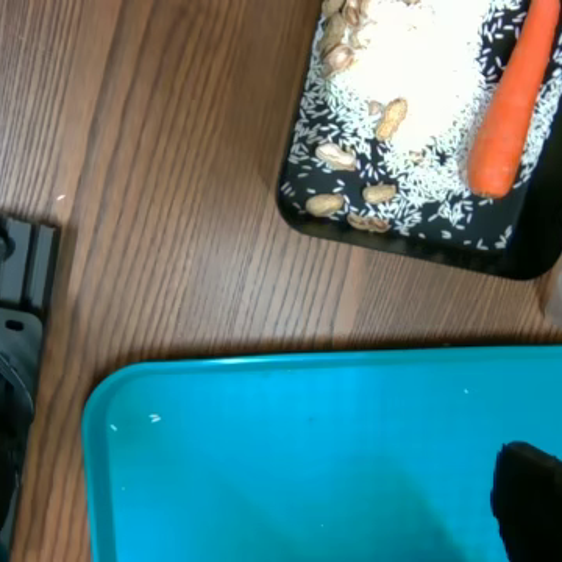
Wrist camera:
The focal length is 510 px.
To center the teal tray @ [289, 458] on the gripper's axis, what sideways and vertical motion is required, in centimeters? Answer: right: 2.6cm and down: 21.1cm
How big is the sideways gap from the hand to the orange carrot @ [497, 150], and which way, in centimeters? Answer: right: 14.9cm
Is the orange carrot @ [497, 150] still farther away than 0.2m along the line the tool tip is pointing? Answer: yes
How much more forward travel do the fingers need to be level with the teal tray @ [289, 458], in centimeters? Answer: roughly 21.0cm
